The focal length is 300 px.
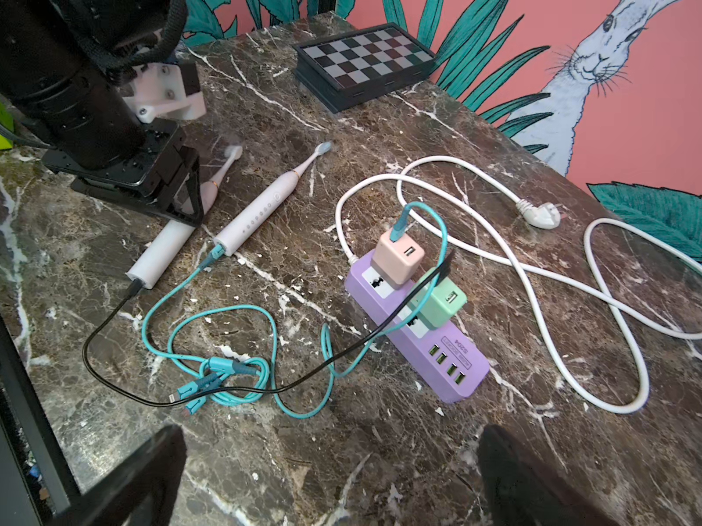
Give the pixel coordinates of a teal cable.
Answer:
(185,282)

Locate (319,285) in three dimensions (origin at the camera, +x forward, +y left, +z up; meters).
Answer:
(0.324, 0.036, -0.024)

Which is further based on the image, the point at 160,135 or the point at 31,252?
the point at 31,252

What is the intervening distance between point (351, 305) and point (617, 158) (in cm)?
47.5

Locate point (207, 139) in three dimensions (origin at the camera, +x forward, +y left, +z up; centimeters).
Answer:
(39.8, 20.1, 15.9)

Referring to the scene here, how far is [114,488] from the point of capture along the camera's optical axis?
2.40 inches

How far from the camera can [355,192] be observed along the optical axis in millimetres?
404

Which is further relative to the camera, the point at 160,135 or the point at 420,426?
the point at 420,426

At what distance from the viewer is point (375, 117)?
1.637ft

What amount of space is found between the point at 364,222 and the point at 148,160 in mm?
240

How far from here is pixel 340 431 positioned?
257 millimetres

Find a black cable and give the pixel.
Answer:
[108,318]

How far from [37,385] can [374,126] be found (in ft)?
1.63

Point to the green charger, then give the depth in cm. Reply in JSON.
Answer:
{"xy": [441, 303], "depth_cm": 25.9}

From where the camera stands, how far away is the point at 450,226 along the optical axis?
1.348ft

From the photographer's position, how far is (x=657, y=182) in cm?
46.8

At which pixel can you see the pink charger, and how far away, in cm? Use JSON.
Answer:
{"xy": [398, 258], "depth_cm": 27.2}

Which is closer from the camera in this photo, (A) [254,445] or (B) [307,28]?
(A) [254,445]

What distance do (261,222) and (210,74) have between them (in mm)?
304

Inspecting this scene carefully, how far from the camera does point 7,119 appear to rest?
0.33 metres

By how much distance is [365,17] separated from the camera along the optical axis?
638mm
